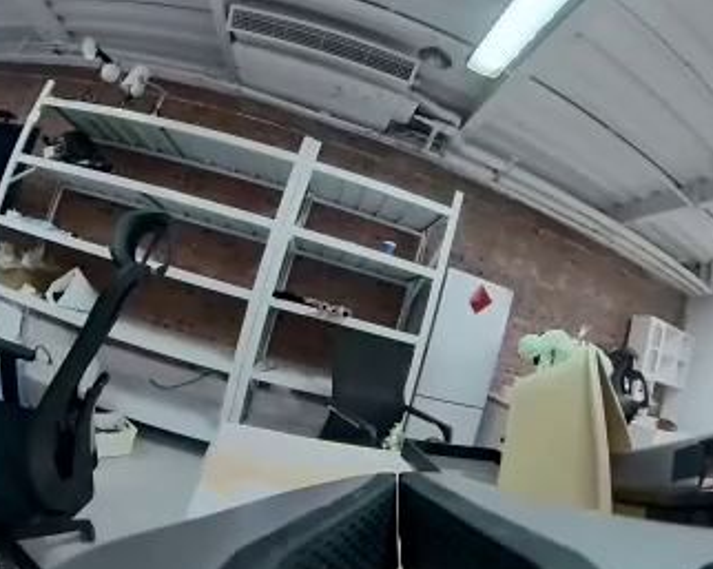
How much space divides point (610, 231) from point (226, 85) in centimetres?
358.8

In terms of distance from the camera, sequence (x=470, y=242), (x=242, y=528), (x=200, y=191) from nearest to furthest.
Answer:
(x=242, y=528) < (x=200, y=191) < (x=470, y=242)

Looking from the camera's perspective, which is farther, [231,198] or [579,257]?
[579,257]

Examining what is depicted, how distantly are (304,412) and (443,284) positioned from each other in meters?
1.360

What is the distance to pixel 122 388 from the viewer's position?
204.7 centimetres

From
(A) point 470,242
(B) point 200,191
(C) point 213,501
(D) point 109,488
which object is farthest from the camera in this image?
(A) point 470,242

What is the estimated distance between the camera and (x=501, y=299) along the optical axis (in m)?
2.108

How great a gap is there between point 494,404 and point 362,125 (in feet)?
8.159

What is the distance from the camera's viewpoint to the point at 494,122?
2509 millimetres

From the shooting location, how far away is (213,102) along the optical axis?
255.8 centimetres

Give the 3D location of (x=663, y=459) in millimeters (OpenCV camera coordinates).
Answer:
(163, 91, 122)

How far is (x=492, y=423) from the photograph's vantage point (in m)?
2.343

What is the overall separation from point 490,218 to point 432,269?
1064mm

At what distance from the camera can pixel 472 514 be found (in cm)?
7.6

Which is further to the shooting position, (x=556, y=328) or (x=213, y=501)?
(x=556, y=328)

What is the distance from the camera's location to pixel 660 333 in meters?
2.733

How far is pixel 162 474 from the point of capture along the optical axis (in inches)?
58.42

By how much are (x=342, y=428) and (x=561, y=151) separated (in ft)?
9.215

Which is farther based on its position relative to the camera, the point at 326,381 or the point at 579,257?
the point at 579,257

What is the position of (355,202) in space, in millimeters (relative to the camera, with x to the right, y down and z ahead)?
(-13, -593, 2410)

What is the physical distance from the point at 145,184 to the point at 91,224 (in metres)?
0.939

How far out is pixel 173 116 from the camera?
2.499 meters

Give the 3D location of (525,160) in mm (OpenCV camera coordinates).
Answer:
(1559, -1197, 2843)
